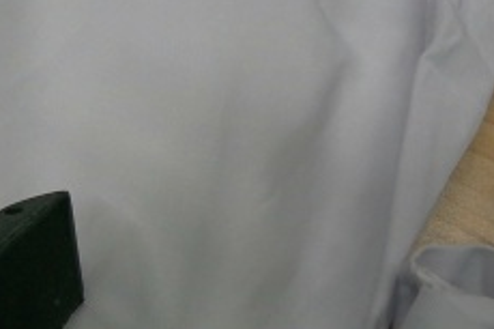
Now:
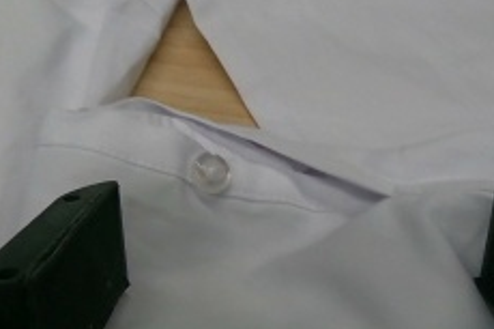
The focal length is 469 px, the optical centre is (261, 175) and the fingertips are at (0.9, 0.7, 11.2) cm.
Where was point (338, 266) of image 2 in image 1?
out of view
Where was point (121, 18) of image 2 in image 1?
[440, 74]
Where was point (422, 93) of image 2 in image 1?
out of view
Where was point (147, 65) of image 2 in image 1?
[461, 158]
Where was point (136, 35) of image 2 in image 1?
[460, 109]
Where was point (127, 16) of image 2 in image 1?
[449, 71]
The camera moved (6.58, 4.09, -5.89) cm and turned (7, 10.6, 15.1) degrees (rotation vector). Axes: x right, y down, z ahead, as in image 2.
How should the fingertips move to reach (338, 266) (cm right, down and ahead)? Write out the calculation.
Match in image 1: out of view, so can't triangulate
Depth ≈ 11.0 cm
Right of the camera = (x - centre x) · depth / focal length = (338 - 261) · 11.0 / 469 = 1.8 cm
Down from the camera = (y - centre y) · depth / focal length = (266 - 175) · 11.0 / 469 = 2.1 cm
From the fingertips = (right, down, depth) - fingertips = (1.8, 2.1, 11.0) - (0.9, 0.7, 11.2) = (0.9, 1.4, -0.2) cm
Between the fingers? maybe
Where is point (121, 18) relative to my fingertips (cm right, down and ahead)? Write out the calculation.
Match in image 1: (440, 74)
Lens distortion: small
With the camera's turn undone = (440, 74) rotated by (-7, -10.6, -15.1) degrees = (322, 106)
Shift in x = 322 - 121 = 201 px
Pixels from centre = 322 - 261 = 61 px
Depth = (focal length · move right - pixels from centre · move ahead) / shift = (469 · 6.58 - 61 · (-5.89)) / 201 = (3086.02 - (-359.29)) / 201 = 3445.31 / 201 = 17.1 cm
Right of the camera = (x - centre x) · depth / focal length = (121 - 261) · 17.1 / 469 = -5.1 cm
Down from the camera = (y - centre y) · depth / focal length = (18 - 175) · 17.1 / 469 = -5.7 cm
From the fingertips = (right, down, depth) - fingertips = (-5.1, -5.7, 17.1) - (0.9, 0.7, 11.2) = (-6.0, -6.4, 5.9) cm
Between the fingers? no
